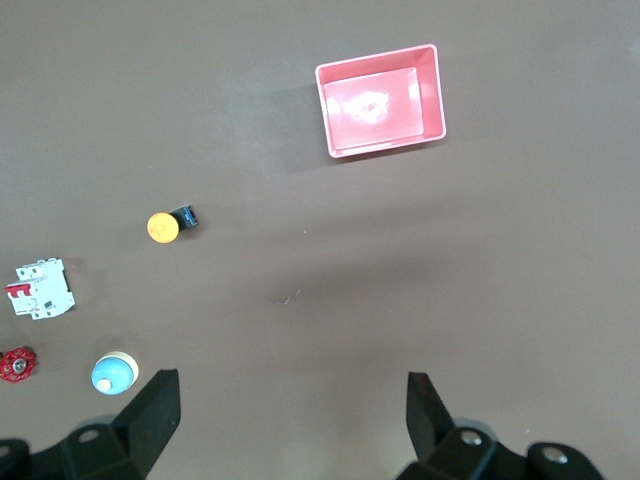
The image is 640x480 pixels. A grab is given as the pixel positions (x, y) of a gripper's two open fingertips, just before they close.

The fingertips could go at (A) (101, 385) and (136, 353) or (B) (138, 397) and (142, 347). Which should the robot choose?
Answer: A

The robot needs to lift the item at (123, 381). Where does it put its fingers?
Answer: [[97, 352], [138, 385]]

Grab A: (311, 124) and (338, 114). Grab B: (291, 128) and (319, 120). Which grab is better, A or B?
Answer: A

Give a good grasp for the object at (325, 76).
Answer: [[375, 43], [382, 80]]

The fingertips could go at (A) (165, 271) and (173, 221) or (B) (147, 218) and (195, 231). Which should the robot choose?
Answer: B

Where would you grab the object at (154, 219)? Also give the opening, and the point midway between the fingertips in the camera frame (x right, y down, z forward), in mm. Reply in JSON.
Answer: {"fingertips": [[160, 203], [181, 243]], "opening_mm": 58, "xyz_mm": [-200, -24, 513]}

